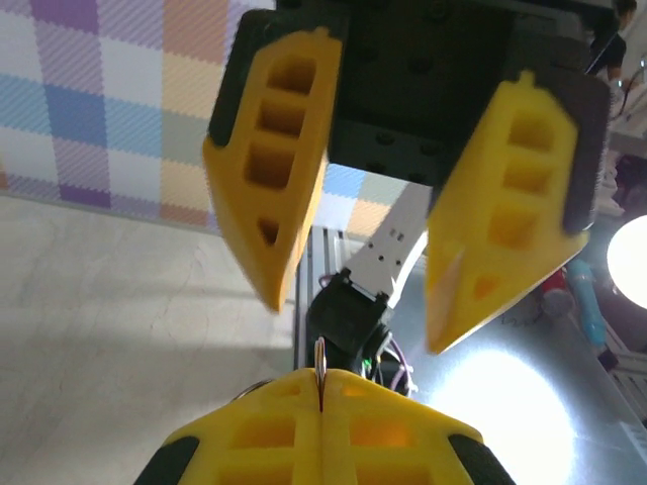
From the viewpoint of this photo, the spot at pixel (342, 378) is 0.085 m away.
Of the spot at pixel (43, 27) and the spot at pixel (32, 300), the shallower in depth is the spot at pixel (32, 300).
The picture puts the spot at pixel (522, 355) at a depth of 0.622 m.
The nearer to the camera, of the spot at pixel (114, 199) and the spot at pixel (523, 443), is the spot at pixel (523, 443).
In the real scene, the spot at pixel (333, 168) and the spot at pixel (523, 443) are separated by 0.492 m, point to point.
